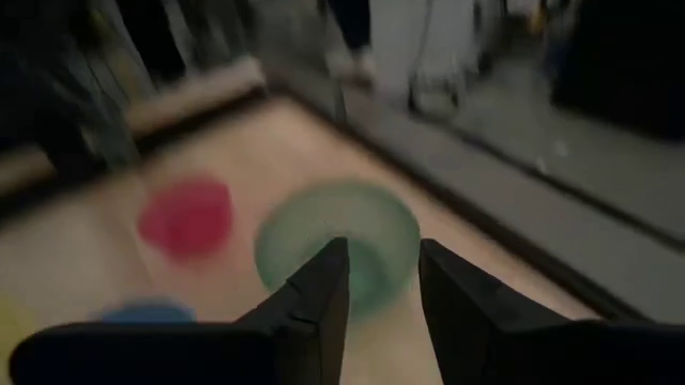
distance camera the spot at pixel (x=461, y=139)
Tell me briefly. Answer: The spot at pixel (x=461, y=139) sits 1.648 m from the camera.
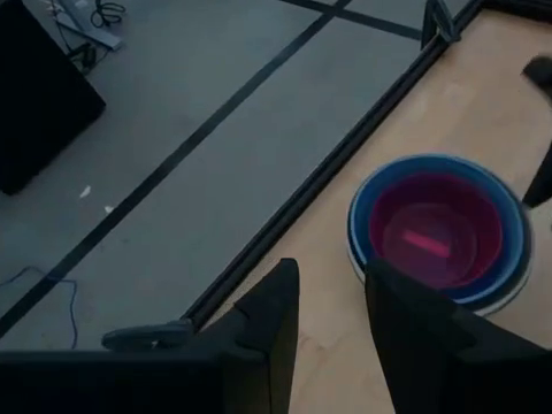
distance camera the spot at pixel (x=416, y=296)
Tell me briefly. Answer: The spot at pixel (x=416, y=296) sits 0.077 m from the camera.
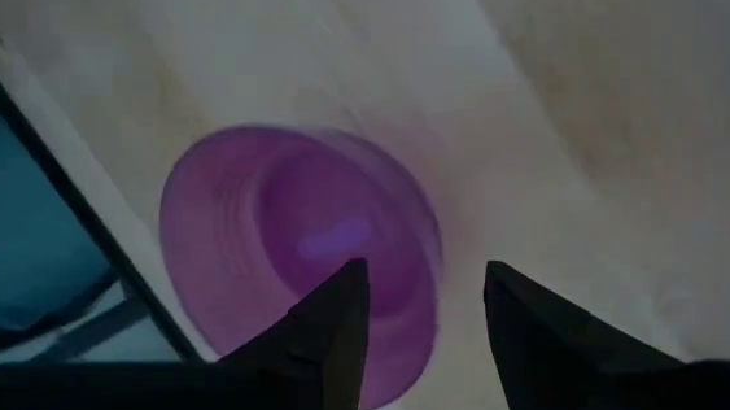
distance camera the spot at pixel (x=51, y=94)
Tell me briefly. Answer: The spot at pixel (x=51, y=94) sits 0.257 m from the camera.
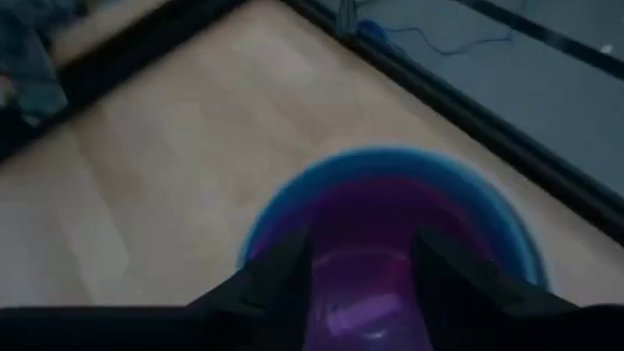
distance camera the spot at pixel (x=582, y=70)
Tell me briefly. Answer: The spot at pixel (x=582, y=70) sits 1.130 m from the camera.
